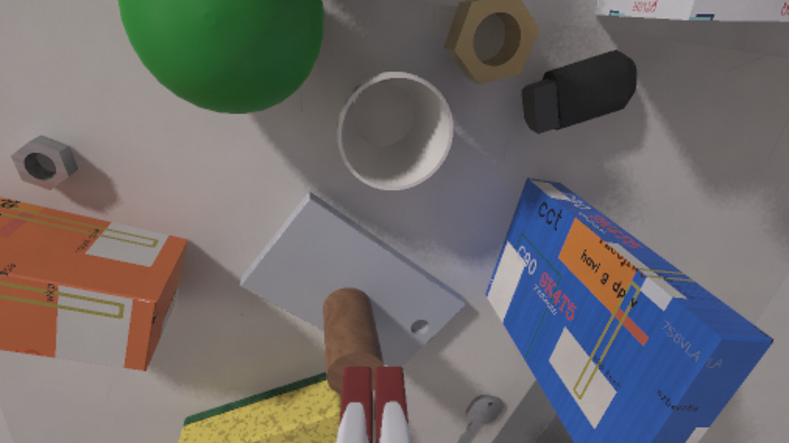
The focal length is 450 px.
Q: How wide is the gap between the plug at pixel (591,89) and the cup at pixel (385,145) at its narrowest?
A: about 5 cm
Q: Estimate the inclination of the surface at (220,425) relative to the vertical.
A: about 0°
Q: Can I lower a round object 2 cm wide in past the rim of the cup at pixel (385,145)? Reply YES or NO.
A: YES
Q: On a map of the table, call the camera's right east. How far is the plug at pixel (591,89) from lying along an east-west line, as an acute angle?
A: about 15°
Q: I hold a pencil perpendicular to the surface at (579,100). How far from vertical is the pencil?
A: about 0°
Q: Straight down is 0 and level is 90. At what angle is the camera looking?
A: about 27°
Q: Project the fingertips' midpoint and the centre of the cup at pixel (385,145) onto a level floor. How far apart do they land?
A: about 6 cm
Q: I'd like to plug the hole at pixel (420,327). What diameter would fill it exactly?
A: about 1 cm
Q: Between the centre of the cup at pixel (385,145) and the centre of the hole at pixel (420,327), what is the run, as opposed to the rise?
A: about 12 cm
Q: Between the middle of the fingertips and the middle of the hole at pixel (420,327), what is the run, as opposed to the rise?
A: about 7 cm
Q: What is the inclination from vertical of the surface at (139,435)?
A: about 90°
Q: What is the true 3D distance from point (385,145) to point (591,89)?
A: about 10 cm
